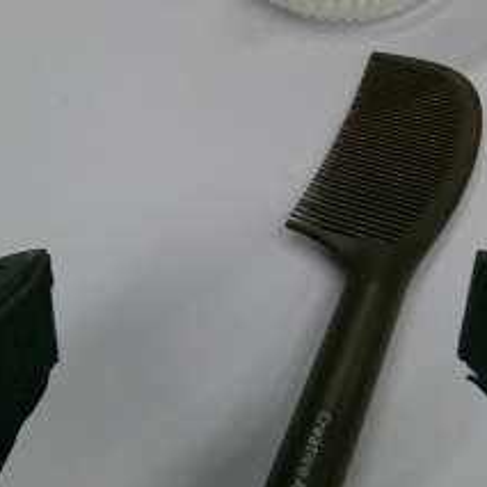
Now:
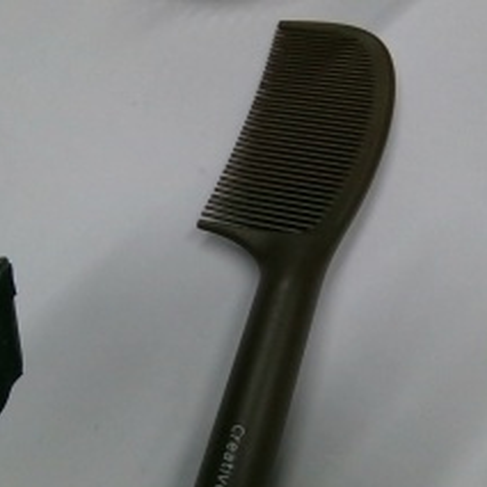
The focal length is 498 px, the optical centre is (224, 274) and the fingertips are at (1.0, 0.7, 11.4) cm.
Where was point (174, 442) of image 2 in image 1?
[249, 425]
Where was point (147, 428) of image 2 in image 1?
[222, 409]
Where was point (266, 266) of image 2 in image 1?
[352, 270]
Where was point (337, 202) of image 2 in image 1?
[423, 219]
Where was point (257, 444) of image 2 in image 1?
[338, 431]
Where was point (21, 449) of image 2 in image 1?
[88, 419]
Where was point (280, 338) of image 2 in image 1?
[366, 336]
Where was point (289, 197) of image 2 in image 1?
[376, 210]
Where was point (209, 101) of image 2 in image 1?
[301, 114]
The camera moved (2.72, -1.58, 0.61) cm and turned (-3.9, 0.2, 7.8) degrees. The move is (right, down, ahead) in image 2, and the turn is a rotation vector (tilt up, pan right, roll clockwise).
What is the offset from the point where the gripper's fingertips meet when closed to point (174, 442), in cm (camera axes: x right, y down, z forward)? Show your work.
In image 1: (249, 425)
Lens distortion: small
Corrected for the turn = (249, 425) rotated by (3.9, -0.2, -7.8) degrees = (264, 384)
Parallax in x = 264 − 174 = 90 px
Pixels from centre = 264 − 224 = 40 px
Depth = (focal length × move right − pixels from centre × move ahead) ÷ parallax = (498 × 2.72 − 40 × 0.61) ÷ 90 = (1354.56 − 24.4) ÷ 90 = 1330.16 ÷ 90 = 14.8 cm
Right of the camera = (x − centre x) × depth ÷ focal length = (174 − 224) × 14.8 ÷ 498 = -1.5 cm
Down from the camera = (y − centre y) × depth ÷ focal length = (442 − 274) × 14.8 ÷ 498 = 5.0 cm
Offset = (right, down, depth) − fingertips = (-1.5, 5.0, 14.8) − (1.0, 0.7, 11.4) = (-2.5, 4.3, 3.4) cm
Between the fingers? no
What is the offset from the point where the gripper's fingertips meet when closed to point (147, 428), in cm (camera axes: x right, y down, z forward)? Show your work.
In image 1: (222, 409)
Lens distortion: small
Corrected for the turn = (222, 409) rotated by (3.9, -0.2, -7.8) degrees = (236, 372)
Parallax in x = 236 − 147 = 89 px
Pixels from centre = 236 − 224 = 12 px
Depth = (focal length × move right − pixels from centre × move ahead) ÷ parallax = (498 × 2.72 − 12 × 0.61) ÷ 89 = (1354.56 − 7.32) ÷ 89 = 1347.24 ÷ 89 = 15.1 cm
Right of the camera = (x − centre x) × depth ÷ focal length = (147 − 224) × 15.1 ÷ 498 = -2.3 cm
Down from the camera = (y − centre y) × depth ÷ focal length = (428 − 274) × 15.1 ÷ 498 = 4.7 cm
Offset = (right, down, depth) − fingertips = (-2.3, 4.7, 15.1) − (1.0, 0.7, 11.4) = (-3.3, 4.0, 3.7) cm
Between the fingers? no
